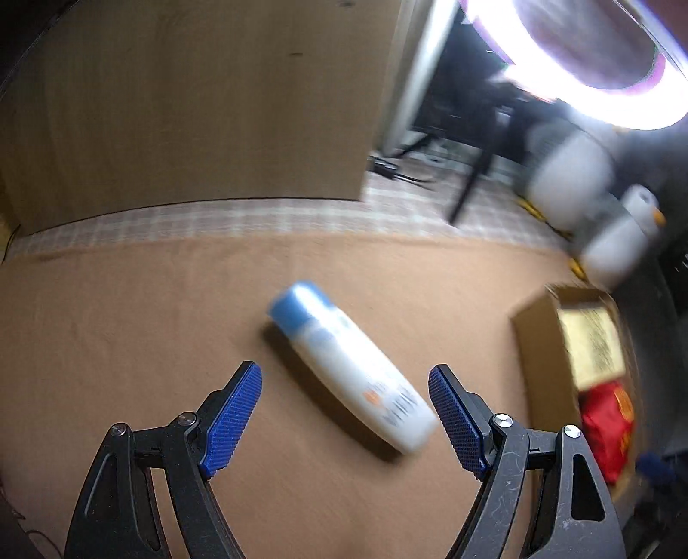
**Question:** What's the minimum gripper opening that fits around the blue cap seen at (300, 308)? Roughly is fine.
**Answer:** 0.03 m

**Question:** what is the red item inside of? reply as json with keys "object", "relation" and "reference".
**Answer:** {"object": "red item", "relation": "in", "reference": "cardboard box"}

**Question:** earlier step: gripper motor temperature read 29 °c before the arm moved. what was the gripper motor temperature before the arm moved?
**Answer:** it was 29 °c.

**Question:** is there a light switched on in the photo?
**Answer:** yes, the ring light at the top right is glowing brightly.

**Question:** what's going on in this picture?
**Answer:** a two-fingered gripper with blue pads is over a brown surface where a bottle is lying on its side, with a bright ring light, penguin figures and a cardboard box around the edges.

